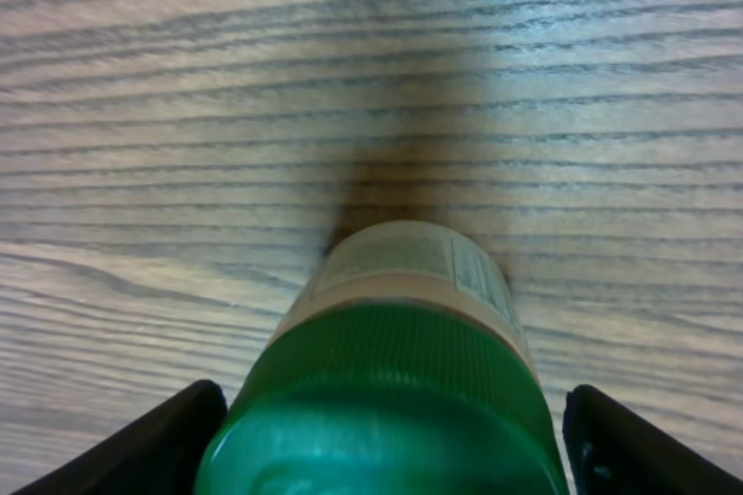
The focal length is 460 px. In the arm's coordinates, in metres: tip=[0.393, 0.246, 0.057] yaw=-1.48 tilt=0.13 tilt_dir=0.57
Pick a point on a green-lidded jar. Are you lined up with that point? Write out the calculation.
Green-lidded jar: pixel (392, 407)
Where the gripper would land: (411, 281)
Gap right in the picture ≈ 0.002 m
Gap up in the picture ≈ 0.020 m, after correcting for the viewing angle (in raw pixels, the point is below the landing spot)
Picture right, in the arm's axes = (cos(yaw), sin(yaw)) = (cos(-1.48), sin(-1.48)) = (0.091, -0.996)
Picture up, in the arm's axes = (-sin(yaw), cos(yaw)) = (0.996, 0.091)
Move = gap right × picture right + gap up × picture up = 0.002 × (0.091, -0.996) + 0.020 × (0.996, 0.091) = (0.020, 0.000) m
Goal = tip + move = (0.393, 0.246) + (0.020, 0.000) = (0.413, 0.246) m
Distance to move = √(0.020² + 0.000²) = 0.02000 m
Lined up (within 0.02 m)? 0.02000 ≥ 0.02, so no
